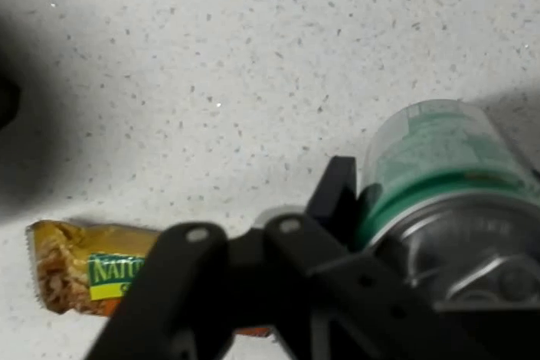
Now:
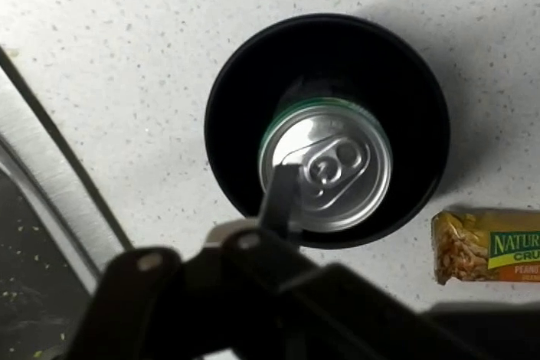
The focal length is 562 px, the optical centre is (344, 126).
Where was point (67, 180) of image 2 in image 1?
out of view
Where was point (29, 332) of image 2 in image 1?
out of view
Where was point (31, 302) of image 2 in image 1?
out of view
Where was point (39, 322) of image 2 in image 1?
out of view
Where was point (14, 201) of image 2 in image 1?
out of view
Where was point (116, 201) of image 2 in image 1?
out of view
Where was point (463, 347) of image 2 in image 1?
on the gripper
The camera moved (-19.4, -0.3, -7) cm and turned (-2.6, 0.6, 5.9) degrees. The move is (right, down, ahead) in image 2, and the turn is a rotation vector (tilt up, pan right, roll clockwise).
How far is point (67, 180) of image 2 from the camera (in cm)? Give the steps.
In image 1: out of view, so can't triangulate
Estimated depth ≈ 35.1 cm
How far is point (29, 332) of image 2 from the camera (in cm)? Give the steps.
In image 1: out of view, so can't triangulate
Estimated depth ≈ 39.6 cm
